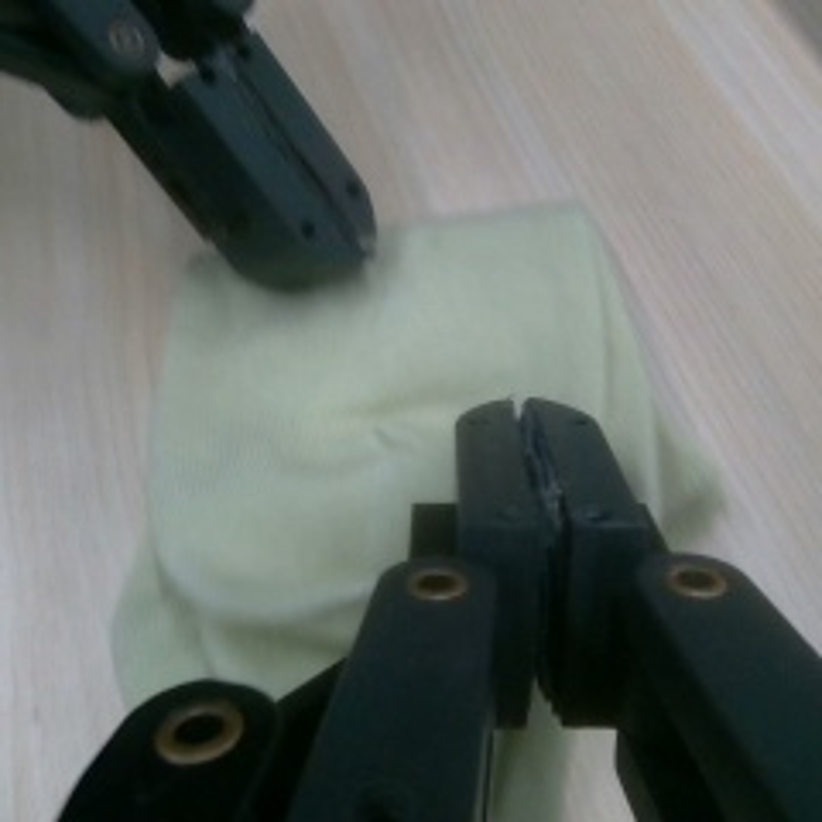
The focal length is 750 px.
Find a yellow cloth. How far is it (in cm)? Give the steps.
Position in the image: (323, 381)
Opposite edges: (152, 511), (634, 335)
Apparent size = √((634 − 152)² + (511 − 335)²) = 513 px
True size ≈ 9.8 cm
Depth = focal length × true size ÷ apparent size = 750 × 9.8 ÷ 513 = 14.3 cm
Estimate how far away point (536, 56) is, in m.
0.18
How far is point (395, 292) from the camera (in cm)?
15.4
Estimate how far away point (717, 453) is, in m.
0.14
